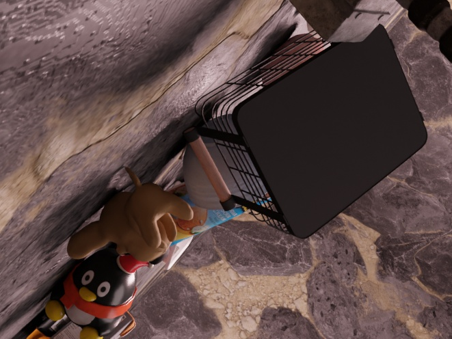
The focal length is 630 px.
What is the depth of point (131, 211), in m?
0.638
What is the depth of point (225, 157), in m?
0.784
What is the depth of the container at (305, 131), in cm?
72.1
